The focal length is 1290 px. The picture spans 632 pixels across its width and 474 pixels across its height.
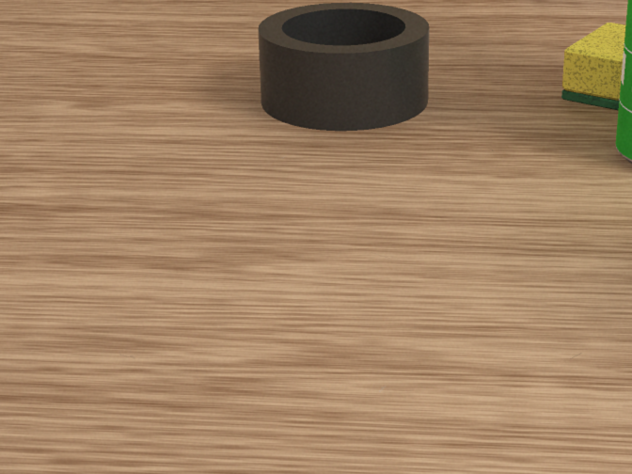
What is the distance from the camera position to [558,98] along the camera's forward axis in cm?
80.9

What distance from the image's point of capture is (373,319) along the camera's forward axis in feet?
1.853

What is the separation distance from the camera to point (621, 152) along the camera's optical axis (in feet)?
2.342

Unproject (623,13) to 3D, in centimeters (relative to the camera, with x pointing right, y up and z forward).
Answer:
(23.2, 16.9, 97.0)

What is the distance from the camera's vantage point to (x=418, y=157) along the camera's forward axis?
0.727 metres

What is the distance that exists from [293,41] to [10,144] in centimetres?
17.6

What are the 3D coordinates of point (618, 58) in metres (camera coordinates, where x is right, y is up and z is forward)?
(0.182, 0.107, 0.774)

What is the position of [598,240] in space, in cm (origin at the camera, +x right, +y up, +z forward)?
(13.8, -0.2, 62.9)

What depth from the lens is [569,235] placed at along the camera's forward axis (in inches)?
24.97

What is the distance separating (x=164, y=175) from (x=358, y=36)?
0.189 metres

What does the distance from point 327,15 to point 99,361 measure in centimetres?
36.0

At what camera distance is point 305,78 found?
757mm

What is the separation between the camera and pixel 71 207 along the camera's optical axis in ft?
2.222

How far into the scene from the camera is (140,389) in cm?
51.9

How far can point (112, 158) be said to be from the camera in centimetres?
73.6

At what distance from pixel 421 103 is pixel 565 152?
103mm
